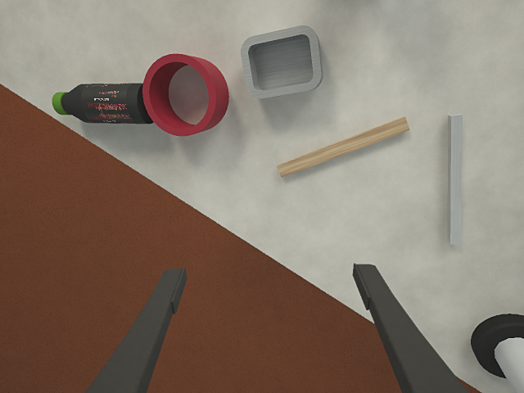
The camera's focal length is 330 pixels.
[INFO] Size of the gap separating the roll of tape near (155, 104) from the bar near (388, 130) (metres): 0.095
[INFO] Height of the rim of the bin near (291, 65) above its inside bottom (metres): 0.028
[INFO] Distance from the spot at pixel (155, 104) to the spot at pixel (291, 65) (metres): 0.173
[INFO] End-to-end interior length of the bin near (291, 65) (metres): 0.068
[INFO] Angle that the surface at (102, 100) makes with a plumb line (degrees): 78
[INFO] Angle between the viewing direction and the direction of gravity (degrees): 22
